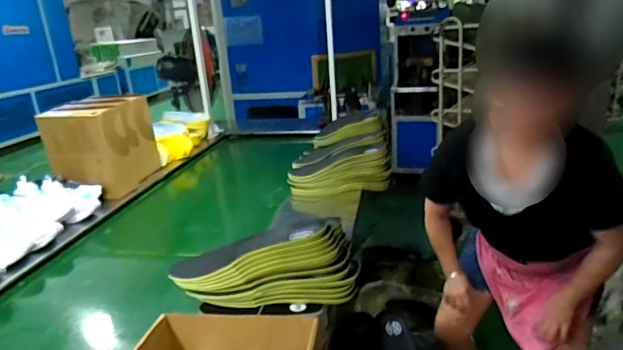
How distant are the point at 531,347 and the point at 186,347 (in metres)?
0.869

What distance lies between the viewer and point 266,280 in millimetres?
751

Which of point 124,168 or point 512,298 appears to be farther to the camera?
point 124,168

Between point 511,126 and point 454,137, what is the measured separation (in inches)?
33.01

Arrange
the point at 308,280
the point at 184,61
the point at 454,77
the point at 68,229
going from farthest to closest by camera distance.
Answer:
the point at 184,61
the point at 454,77
the point at 68,229
the point at 308,280

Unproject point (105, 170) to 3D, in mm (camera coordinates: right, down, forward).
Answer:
(-652, -14, 1468)

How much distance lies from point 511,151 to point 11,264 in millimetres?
1699

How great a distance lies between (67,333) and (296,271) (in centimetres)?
54.0

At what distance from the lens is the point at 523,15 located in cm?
173.4

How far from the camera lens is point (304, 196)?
1.440 m

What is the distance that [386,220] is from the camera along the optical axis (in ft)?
8.767

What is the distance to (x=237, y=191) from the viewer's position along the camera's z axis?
8.183 ft

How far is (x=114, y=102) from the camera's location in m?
1.510

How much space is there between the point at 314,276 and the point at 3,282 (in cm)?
80.5

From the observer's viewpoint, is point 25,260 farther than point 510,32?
No

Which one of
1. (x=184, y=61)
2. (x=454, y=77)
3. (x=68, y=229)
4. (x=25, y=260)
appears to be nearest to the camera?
(x=25, y=260)

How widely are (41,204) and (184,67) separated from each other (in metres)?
1.269

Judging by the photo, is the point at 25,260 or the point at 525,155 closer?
the point at 25,260

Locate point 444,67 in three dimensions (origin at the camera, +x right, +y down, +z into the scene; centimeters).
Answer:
(63.8, -51.4, 220.3)

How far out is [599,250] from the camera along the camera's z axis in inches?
38.73

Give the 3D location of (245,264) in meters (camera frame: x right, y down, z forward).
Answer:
(-0.106, 0.146, 0.739)

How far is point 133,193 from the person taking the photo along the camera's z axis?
159.3 centimetres

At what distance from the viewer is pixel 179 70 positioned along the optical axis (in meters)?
2.363
